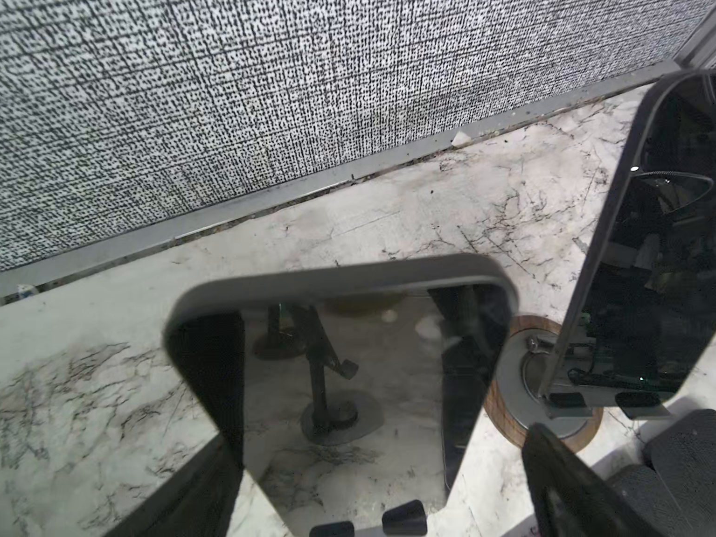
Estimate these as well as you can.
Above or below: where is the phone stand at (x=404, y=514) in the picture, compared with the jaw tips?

Below

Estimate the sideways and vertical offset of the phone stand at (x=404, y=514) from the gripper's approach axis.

Right: 0.4in, down: 2.7in

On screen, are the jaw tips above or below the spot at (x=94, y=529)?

Above

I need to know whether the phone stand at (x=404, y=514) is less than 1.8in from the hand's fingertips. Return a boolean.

False

